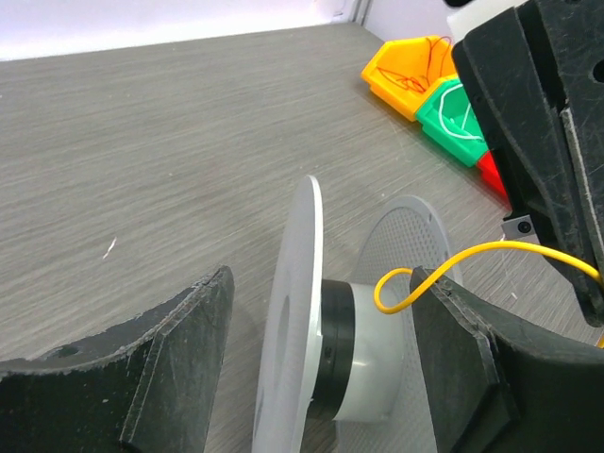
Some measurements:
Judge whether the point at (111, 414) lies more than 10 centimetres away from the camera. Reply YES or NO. NO
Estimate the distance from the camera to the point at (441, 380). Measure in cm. 10.9 centimetres
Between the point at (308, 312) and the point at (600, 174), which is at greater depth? the point at (308, 312)
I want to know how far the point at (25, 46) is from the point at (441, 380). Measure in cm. 65.5 centimetres
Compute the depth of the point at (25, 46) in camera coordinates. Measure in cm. 55.4 centimetres
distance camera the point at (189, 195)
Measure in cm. 44.1 centimetres
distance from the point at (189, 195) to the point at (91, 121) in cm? 15.9 centimetres
